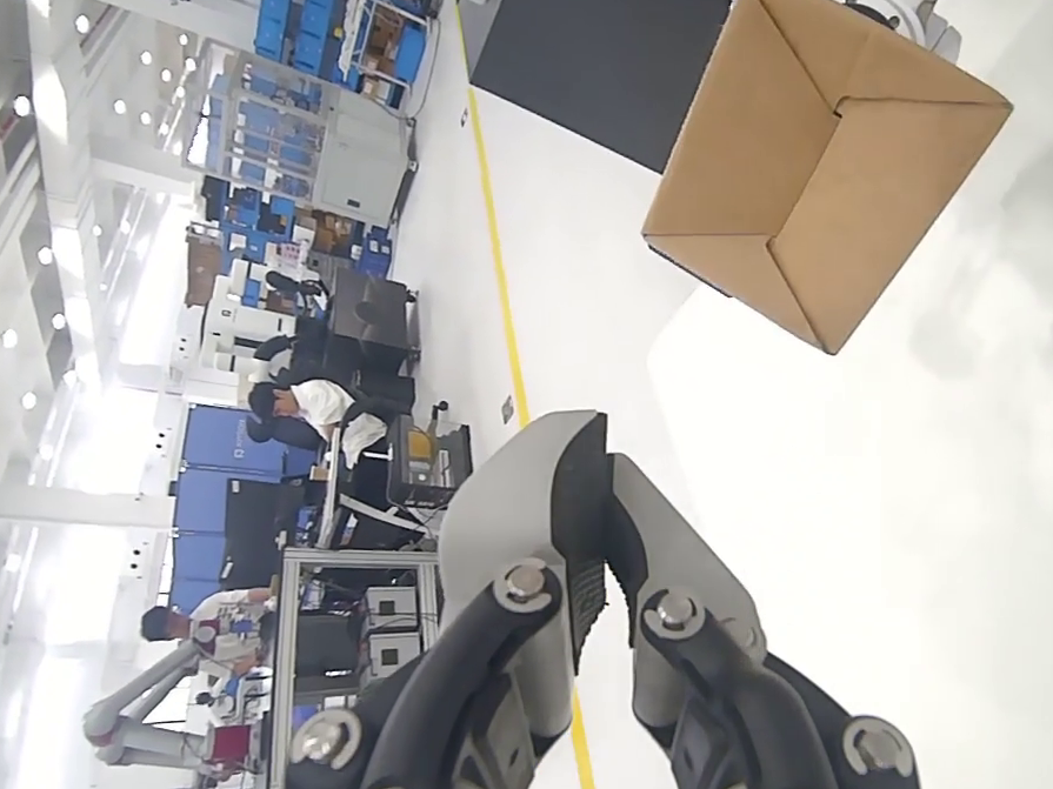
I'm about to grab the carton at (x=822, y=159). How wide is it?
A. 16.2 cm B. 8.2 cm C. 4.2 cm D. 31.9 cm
B.
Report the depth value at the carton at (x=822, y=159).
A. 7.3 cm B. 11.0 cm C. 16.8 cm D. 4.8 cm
C.
